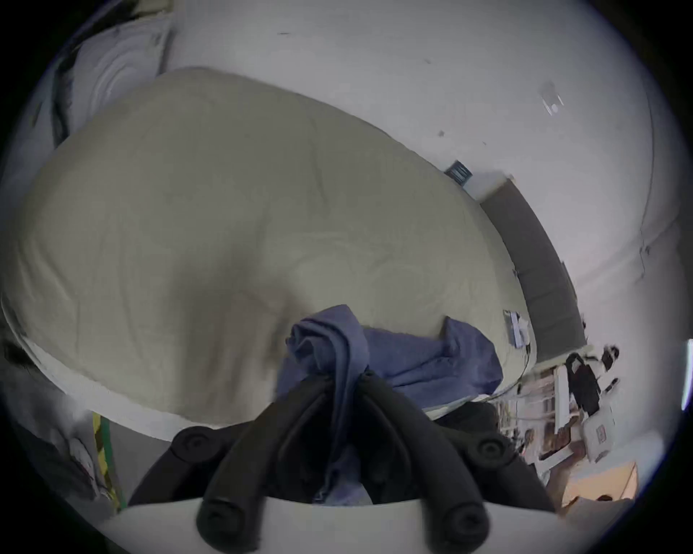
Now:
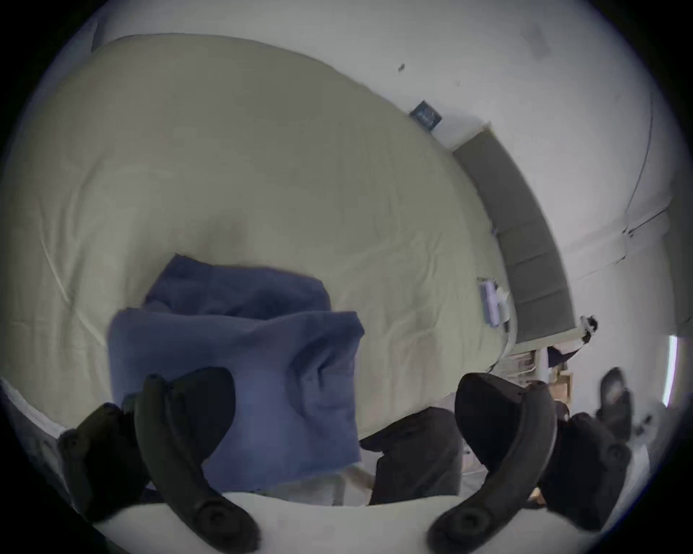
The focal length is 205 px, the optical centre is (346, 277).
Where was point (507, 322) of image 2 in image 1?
[528, 345]
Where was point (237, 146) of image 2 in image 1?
[366, 228]
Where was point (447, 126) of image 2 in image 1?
[476, 181]
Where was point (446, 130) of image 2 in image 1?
[475, 184]
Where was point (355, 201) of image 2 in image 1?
[428, 264]
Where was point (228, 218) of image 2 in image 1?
[376, 277]
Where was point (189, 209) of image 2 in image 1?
[356, 270]
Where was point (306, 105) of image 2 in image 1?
[388, 188]
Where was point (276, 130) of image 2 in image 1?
[381, 214]
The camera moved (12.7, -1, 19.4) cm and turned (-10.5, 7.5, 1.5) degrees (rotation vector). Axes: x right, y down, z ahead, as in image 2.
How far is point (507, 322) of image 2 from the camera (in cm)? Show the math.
Same point in image 1: (528, 345)
Lens distortion: too large to triangulate
Estimated depth ≈ 61.0 cm
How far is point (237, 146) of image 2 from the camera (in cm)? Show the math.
Same point in image 1: (366, 228)
Lens distortion: too large to triangulate
Estimated depth ≈ 20.7 cm
